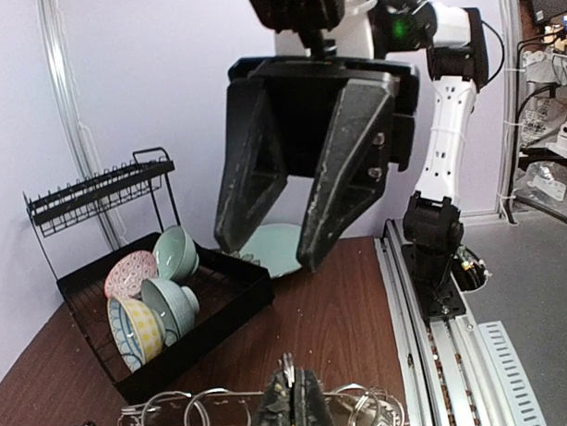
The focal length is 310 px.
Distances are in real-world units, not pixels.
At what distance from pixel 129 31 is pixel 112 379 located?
0.678 metres

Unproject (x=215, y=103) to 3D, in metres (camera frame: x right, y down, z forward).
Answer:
(-0.143, -0.231, 0.616)

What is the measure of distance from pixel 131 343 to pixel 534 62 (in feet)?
2.987

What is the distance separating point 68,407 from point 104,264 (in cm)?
35.5

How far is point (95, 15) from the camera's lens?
1.798 ft

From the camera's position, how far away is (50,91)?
0.597 metres

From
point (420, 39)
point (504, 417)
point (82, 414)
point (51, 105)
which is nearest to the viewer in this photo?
point (420, 39)

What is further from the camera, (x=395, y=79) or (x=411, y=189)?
(x=411, y=189)

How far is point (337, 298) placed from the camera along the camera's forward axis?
485 mm

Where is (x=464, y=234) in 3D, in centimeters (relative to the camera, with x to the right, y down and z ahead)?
(37.8, 4.2, 57.2)

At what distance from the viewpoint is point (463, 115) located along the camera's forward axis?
381 millimetres

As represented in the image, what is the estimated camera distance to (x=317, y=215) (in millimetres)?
108

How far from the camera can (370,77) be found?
127 millimetres

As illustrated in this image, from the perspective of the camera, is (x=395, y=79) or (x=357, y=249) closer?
(x=395, y=79)

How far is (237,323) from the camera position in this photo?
0.426 metres

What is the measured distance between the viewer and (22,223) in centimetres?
50.9

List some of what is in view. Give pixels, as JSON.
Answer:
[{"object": "black dish rack", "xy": [218, 301]}]

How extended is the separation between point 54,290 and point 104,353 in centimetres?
27.3
